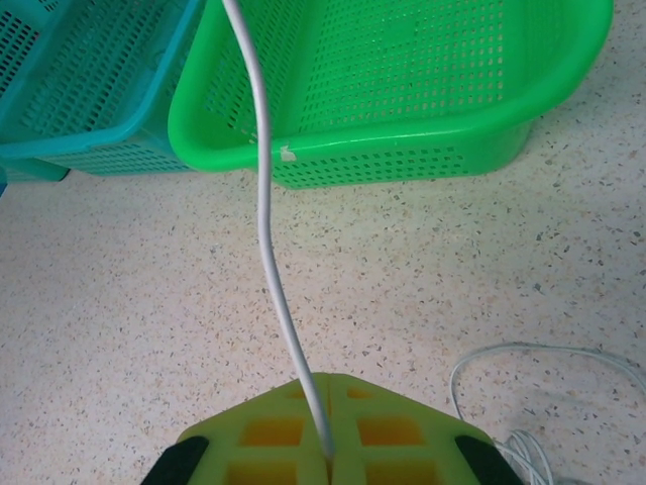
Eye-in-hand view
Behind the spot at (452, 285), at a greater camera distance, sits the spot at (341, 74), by 11cm.
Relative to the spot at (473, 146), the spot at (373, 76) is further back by 13cm.
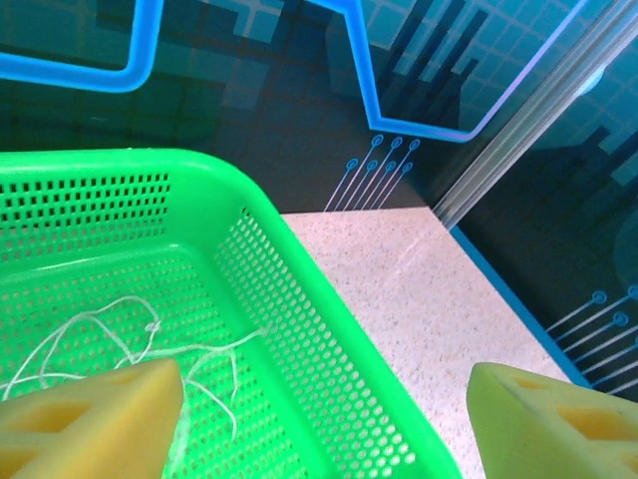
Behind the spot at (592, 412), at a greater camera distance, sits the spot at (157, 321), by 26cm.
